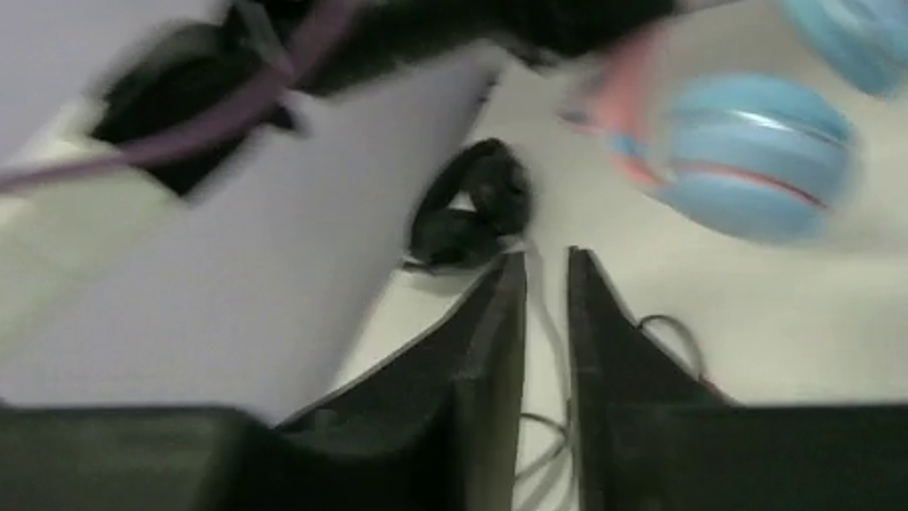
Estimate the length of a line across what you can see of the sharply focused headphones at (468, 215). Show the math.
Real size ≈ 15.6 cm
Endpoints: (414, 270), (520, 164)
Size in the image = √((520 - 414)² + (270 - 164)²) = 150 px
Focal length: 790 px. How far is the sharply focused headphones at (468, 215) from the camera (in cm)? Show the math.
Distance from the camera = focal length × real size / size in the image = 790 × 15.6 / 150 = 82.2 cm
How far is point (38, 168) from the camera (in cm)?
33.6
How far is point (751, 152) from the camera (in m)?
0.304
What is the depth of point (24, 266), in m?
0.345
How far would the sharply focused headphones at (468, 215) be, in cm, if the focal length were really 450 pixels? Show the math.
Distance from the camera = focal length × real size / size in the image = 450 × 15.6 / 150 = 46.8 cm
